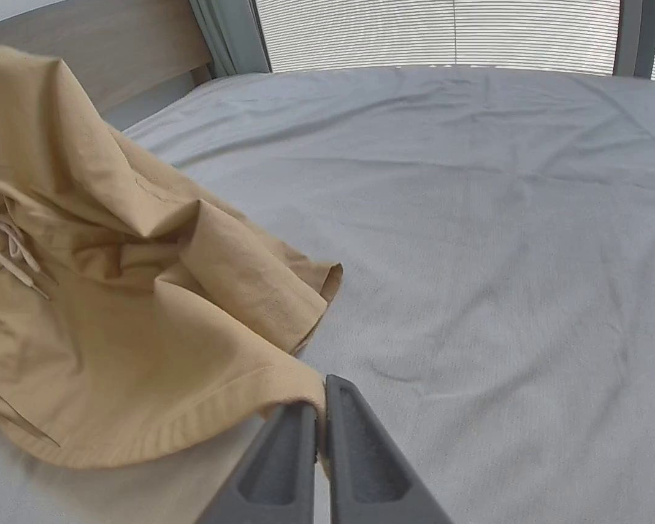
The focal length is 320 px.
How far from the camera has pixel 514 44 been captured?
2.677ft

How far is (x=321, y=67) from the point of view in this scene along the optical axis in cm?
111.3

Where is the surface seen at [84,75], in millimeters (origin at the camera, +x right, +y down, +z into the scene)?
(-775, -559, 730)

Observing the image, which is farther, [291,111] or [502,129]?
[291,111]

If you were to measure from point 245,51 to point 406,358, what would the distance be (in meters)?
1.29

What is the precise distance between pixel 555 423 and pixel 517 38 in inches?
45.28

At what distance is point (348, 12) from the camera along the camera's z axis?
3.044ft

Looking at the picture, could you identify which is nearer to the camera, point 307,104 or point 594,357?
point 594,357

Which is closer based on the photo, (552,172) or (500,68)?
(552,172)

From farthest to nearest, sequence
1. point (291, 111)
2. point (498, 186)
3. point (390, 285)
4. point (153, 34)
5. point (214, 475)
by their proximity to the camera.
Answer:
point (153, 34), point (291, 111), point (498, 186), point (390, 285), point (214, 475)

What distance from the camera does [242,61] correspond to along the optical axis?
1.10 metres

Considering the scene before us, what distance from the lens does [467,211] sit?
1.122 ft

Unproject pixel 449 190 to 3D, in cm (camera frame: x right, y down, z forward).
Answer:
(15.3, -8.6, 37.4)

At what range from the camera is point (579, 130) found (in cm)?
43.0

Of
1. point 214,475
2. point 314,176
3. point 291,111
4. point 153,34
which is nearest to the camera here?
point 214,475

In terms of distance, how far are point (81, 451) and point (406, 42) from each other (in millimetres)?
1272

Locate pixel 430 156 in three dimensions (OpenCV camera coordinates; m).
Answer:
(0.154, -0.154, 0.442)

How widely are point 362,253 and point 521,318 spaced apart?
0.16m

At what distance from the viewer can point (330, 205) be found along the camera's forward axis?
0.40 meters

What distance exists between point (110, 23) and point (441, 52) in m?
1.17

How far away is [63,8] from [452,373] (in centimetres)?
128.2

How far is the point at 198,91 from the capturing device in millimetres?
1066

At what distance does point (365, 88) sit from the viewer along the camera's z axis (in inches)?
29.10
